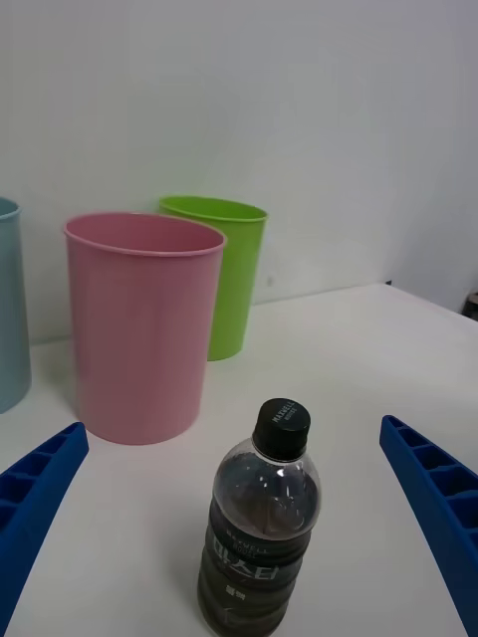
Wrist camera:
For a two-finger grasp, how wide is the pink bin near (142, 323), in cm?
14.3 centimetres

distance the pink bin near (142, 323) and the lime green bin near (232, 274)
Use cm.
21.6 centimetres

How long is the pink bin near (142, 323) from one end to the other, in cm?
27.0 centimetres

